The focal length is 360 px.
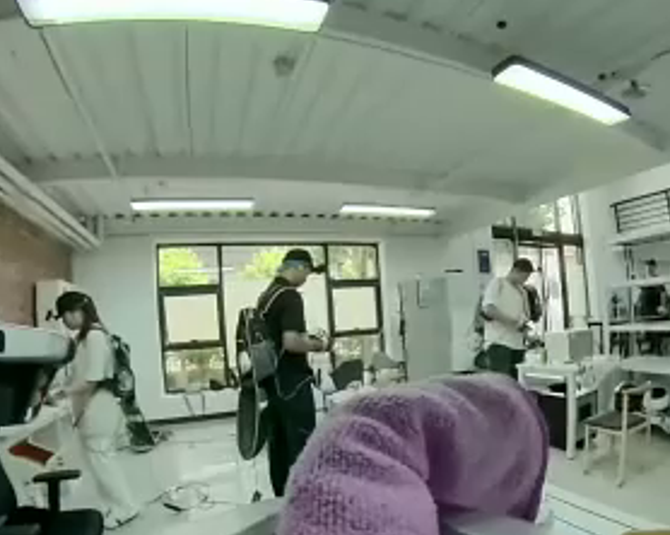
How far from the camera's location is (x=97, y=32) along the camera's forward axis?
1802mm

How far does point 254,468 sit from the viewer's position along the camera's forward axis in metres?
3.153

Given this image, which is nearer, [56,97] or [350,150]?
[56,97]

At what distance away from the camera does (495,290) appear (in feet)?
11.341

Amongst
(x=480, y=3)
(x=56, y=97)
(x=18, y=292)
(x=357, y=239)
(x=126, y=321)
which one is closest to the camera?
(x=480, y=3)

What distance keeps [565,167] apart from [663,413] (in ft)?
10.226

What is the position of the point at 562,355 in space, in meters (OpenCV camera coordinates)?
(2.063, 0.749, 2.872)

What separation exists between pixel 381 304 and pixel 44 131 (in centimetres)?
513.8

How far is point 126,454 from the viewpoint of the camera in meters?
3.572

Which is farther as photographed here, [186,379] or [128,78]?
[186,379]

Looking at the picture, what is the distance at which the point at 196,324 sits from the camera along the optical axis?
18.039ft

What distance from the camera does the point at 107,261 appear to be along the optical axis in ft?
16.962

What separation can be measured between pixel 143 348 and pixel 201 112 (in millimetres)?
3816

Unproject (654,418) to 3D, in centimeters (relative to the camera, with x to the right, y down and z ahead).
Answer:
(305.7, 133.7, 255.7)

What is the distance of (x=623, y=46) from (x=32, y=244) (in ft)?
19.943

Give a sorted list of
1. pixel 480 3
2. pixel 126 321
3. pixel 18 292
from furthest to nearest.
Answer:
pixel 126 321 > pixel 18 292 > pixel 480 3

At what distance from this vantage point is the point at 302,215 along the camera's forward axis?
6.045 m

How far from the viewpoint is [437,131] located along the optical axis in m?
3.418

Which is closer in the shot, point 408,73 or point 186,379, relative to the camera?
point 408,73

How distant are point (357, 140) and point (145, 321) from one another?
13.371ft

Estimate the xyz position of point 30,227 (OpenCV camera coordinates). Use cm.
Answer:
(-369.0, -59.2, 373.4)

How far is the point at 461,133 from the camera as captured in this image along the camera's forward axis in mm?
3465

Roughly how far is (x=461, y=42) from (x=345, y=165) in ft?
6.924
